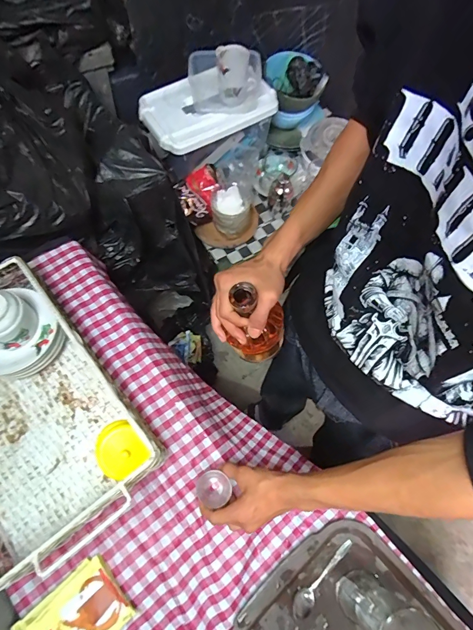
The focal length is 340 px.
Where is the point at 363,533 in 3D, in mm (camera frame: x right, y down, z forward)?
(193, 336, 509)

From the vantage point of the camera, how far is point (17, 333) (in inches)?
19.44

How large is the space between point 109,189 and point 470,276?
0.685 metres

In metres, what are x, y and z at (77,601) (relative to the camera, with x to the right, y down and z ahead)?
(-0.207, 0.375, 0.408)

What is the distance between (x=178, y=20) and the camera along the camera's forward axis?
3.397 feet

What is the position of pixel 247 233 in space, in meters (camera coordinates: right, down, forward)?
(0.032, -0.245, 1.077)

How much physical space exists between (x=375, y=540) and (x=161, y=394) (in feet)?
1.297

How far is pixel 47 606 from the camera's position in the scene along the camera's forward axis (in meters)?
0.402

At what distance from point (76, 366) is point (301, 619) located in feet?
1.656

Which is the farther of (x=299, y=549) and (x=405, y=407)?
(x=299, y=549)

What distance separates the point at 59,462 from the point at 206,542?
25.2cm

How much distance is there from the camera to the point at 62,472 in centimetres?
49.0

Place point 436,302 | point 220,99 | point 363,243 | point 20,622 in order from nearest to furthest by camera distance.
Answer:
point 436,302, point 363,243, point 20,622, point 220,99

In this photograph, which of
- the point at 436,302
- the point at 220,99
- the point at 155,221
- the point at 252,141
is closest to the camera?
the point at 436,302

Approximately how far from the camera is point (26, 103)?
2.165ft

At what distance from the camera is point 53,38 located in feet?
2.939

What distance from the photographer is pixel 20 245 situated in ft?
2.012

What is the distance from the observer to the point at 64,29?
0.881 meters

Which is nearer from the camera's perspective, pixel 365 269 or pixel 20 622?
pixel 365 269

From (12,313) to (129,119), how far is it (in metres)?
0.807

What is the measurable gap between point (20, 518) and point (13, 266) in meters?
0.388

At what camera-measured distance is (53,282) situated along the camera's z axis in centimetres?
61.5
